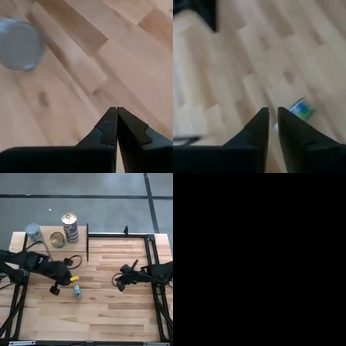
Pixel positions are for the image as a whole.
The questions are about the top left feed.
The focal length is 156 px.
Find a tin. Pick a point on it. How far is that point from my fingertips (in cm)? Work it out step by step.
Where the fingertips would meet: at (118, 113), depth ≈ 10.9 cm
Tin: at (16, 43), depth ≈ 26.5 cm
Forward = object depth - fingertip depth = 26.5 - 10.9 = 15.6 cm
Right of the fingertips ≈ -16.1 cm
Down from the fingertips ≈ -9.3 cm
Total distance = √(forward² + right² + down²) = √(15.6² + (-16.1)² + (-9.3)²) = 24.3 cm
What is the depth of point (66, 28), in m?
0.299
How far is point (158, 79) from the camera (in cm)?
20.5
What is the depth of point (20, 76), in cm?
31.0
